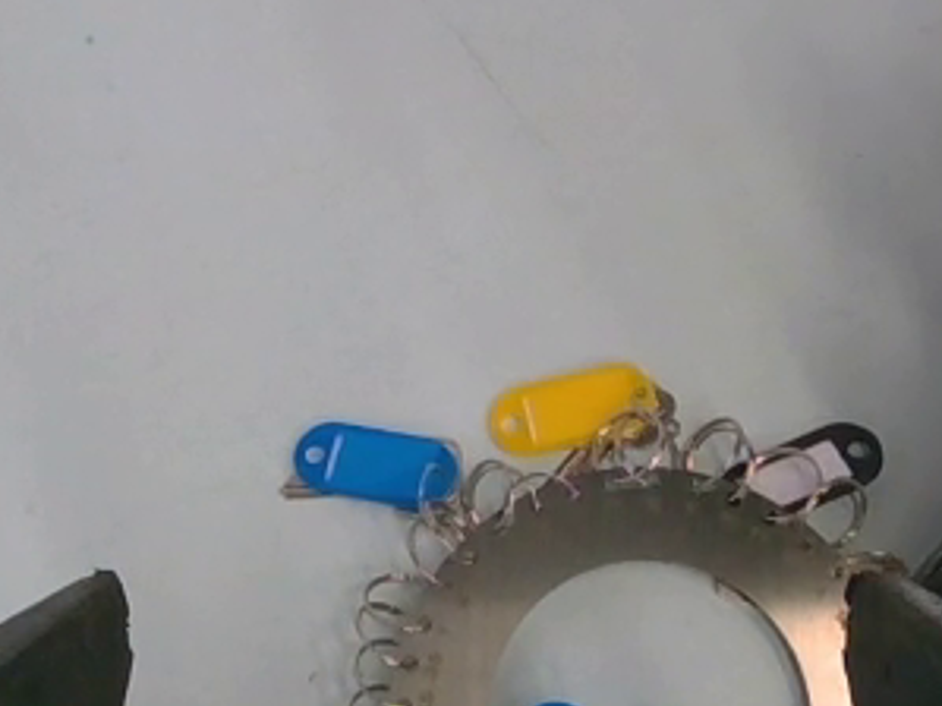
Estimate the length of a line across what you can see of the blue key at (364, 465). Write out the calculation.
Physical size ≈ 5.0 cm
Edge pixels: (291, 454), (459, 480)
Size in pixels = √((459 − 291)² + (480 − 454)²) = 170 px
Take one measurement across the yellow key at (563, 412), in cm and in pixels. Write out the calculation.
Physical size ≈ 5.2 cm
Edge pixels: (490, 431), (661, 388)
Size in pixels = √((661 − 490)² + (431 − 388)²) = 176 px
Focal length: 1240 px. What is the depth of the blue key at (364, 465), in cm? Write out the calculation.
Depth = focal length × physical size ÷ size in pixels = 1240 × 5.0 ÷ 170 = 36.5 cm
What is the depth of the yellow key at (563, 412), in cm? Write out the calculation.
Depth = focal length × physical size ÷ size in pixels = 1240 × 5.2 ÷ 176 = 36.6 cm
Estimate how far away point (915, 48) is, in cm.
40.0
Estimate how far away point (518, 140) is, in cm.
39.8
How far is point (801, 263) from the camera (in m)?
0.38
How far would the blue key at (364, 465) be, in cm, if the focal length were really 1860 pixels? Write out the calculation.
Depth = focal length × physical size ÷ size in pixels = 1860 × 5.0 ÷ 170 = 54.7 cm
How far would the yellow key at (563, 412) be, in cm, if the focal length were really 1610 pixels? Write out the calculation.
Depth = focal length × physical size ÷ size in pixels = 1610 × 5.2 ÷ 176 = 47.6 cm
